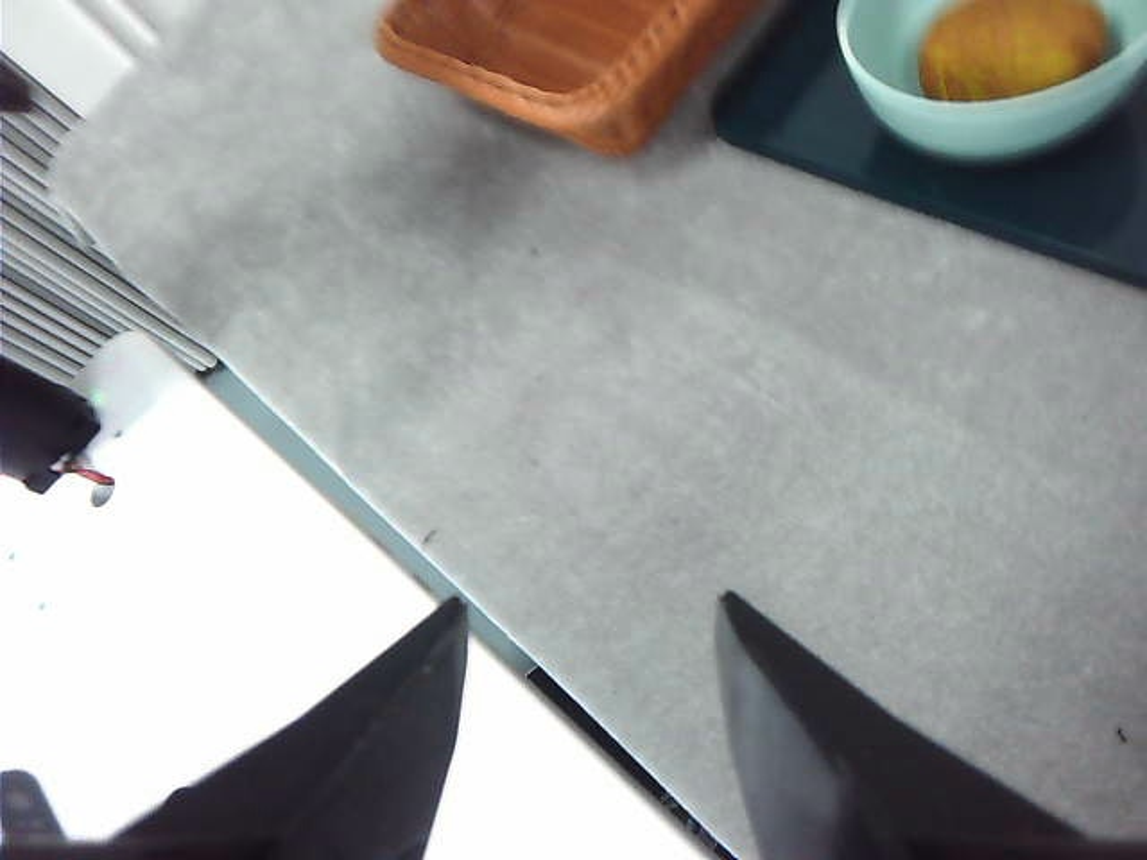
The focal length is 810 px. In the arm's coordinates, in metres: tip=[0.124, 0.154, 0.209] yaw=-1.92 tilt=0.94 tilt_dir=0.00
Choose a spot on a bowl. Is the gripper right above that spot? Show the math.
Bowl: pixel (879, 31)
Going straight down, the gripper lands at: (822, 761)
Offset right in the image ≈ 0.068 m
Offset up in the image ≈ 0.281 m
Image right, in the arm's axes = (cos(yaw), sin(yaw)) = (cos(-1.92), sin(-1.92)) = (-0.342, -0.940)
Image up, in the arm's axes = (-sin(yaw), cos(yaw)) = (0.940, -0.342)
Move = offset right × image right + offset up × image up = 0.068 × (-0.342, -0.940) + 0.281 × (0.940, -0.342) = (0.241, -0.160) m
New position = tip + move = (0.124, 0.154) + (0.241, -0.160) = (0.365, -0.006) m
Distance to move = √(0.241² + (-0.160)²) = 0.289 m
Lined up (within 0.02 m)? 0.289 ≥ 0.02, so no
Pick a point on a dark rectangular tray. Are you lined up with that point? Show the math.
Dark rectangular tray: pixel (1069, 205)
Going straight down, the gripper lands at: (822, 761)
Offset right in the image ≈ 0.122 m
Offset up in the image ≈ 0.200 m
Image right, in the arm's axes = (cos(yaw), sin(yaw)) = (cos(-1.92), sin(-1.92)) = (-0.342, -0.940)
Image up, in the arm's axes = (-sin(yaw), cos(yaw)) = (0.940, -0.342)
Move = offset right × image right + offset up × image up = 0.122 × (-0.342, -0.940) + 0.200 × (0.940, -0.342) = (0.146, -0.183) m
New position = tip + move = (0.124, 0.154) + (0.146, -0.183) = (0.270, -0.029) m
Distance to move = √(0.146² + (-0.183)²) = 0.234 m
Lined up (within 0.02 m)? 0.234 ≥ 0.02, so no
